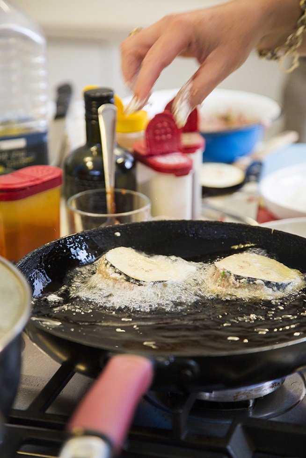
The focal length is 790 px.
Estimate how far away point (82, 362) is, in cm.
70.4
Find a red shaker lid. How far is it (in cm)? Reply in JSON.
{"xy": [168, 163], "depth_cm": 101.5}
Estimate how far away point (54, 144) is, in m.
1.27
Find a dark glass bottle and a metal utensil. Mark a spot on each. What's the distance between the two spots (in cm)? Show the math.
Dark glass bottle: at (91, 152), depth ≈ 101.4 cm
Metal utensil: at (108, 150), depth ≈ 97.7 cm
Offset across the image ≈ 2.3 cm
Depth offset = 101.4 - 97.7 = 3.7 cm
Total distance = √(offset across the image² + depth offset²) = √(2.3² + 3.7²) = 4.4 cm
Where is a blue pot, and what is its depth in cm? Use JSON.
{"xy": [231, 143], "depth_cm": 134.7}
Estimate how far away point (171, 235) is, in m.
0.91
